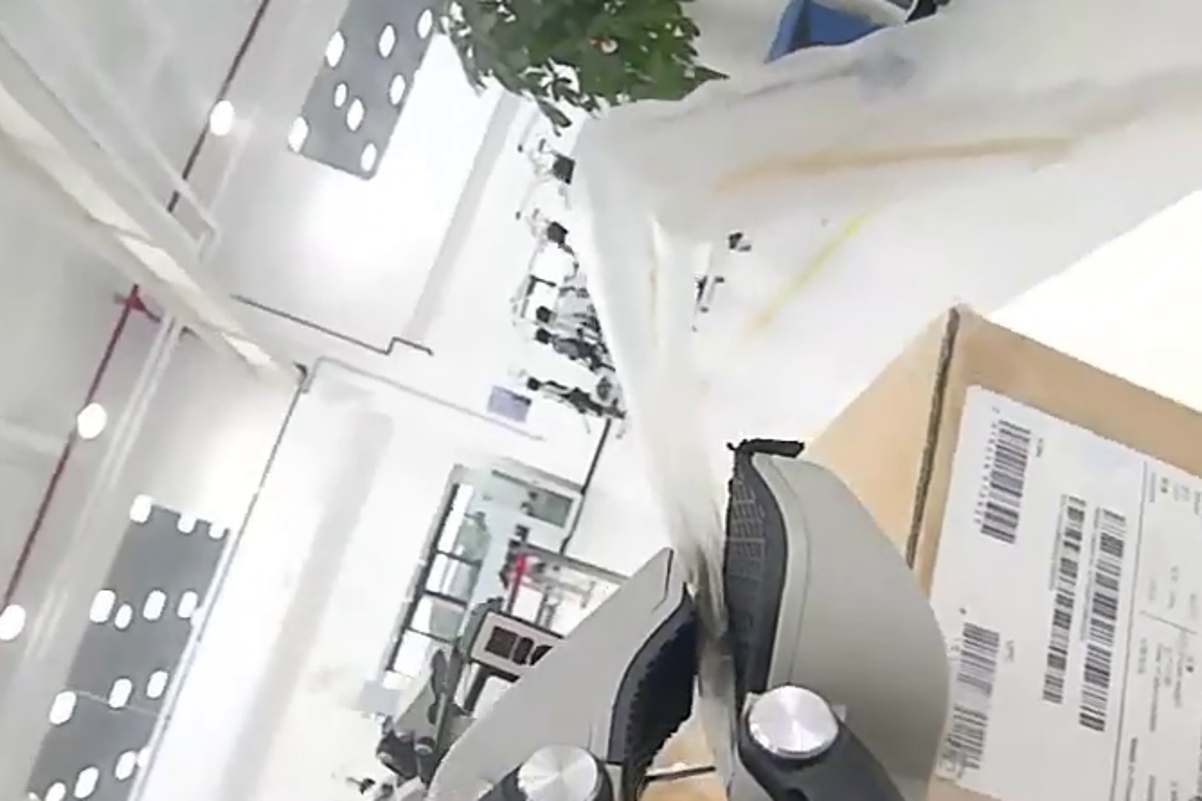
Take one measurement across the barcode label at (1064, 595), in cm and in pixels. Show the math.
True size ≈ 5.1 cm
Edges: (1053, 702), (1076, 498)
Size in the image = √((1076 − 1053)² + (702 − 498)²) = 205 px
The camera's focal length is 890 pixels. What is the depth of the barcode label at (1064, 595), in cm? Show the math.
Distance = focal length × true size ÷ size in the image = 890 × 5.1 ÷ 205 = 22.1 cm
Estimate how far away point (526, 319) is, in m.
5.79
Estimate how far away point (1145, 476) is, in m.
0.23
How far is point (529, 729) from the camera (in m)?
0.10
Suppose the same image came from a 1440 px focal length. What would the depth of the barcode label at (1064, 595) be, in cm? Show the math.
Distance = focal length × true size ÷ size in the image = 1440 × 5.1 ÷ 205 = 35.8 cm
